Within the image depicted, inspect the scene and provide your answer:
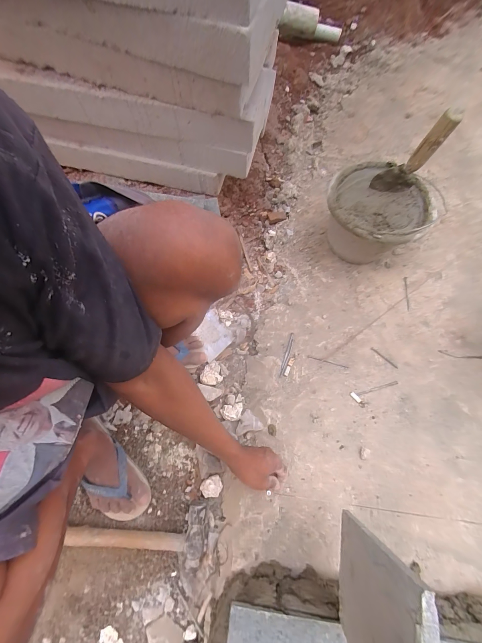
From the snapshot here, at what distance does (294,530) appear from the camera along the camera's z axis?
52.9 centimetres

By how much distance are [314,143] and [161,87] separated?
0.61m

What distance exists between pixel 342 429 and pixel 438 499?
219mm

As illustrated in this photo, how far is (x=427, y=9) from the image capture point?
118.3 cm

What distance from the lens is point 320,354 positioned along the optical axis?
26.45 inches

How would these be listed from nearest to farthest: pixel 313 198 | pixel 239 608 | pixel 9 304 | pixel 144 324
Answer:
pixel 9 304 → pixel 144 324 → pixel 239 608 → pixel 313 198

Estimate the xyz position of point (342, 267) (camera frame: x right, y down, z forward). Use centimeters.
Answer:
(28.9, -15.3, 76.3)

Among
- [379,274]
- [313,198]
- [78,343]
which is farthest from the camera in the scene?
[313,198]

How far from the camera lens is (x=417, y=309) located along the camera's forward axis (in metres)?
0.71

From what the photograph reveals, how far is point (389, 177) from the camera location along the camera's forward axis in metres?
0.64

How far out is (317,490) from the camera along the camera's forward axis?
558 mm

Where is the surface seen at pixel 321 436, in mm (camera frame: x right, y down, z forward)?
(180, 256, 596)

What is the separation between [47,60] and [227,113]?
37.8cm

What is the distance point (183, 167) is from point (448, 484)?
37.23 inches

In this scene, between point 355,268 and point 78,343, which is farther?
point 355,268

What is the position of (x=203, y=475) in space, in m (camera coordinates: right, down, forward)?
(-0.082, 0.334, 0.582)

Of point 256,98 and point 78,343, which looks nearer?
point 78,343

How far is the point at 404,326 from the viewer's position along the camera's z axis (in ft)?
2.27

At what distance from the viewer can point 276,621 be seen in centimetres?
42.7

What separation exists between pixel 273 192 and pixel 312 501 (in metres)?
0.84

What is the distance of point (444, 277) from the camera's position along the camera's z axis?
2.439 feet

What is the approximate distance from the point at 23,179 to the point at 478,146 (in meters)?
1.34

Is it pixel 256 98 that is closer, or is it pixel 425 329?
pixel 256 98
